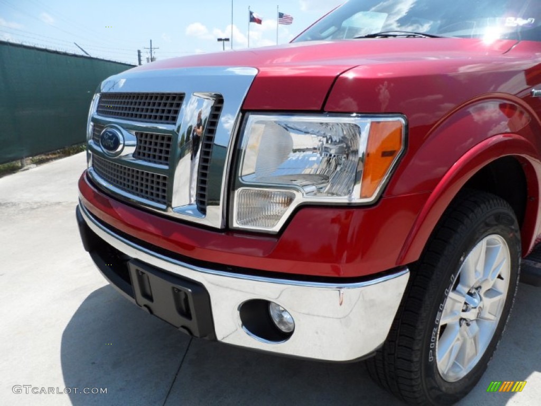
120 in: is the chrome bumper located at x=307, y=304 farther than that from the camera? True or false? false
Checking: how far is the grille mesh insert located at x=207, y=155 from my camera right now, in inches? Somewhere near 75.0 in.
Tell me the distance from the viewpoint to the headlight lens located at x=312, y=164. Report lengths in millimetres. I'd estimate 1775 mm.
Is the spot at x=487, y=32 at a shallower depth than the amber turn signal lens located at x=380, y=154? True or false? false
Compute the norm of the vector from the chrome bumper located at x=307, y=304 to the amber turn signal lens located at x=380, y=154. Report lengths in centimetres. That's roughly 49.0 cm.
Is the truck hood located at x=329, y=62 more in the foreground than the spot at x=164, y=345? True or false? true
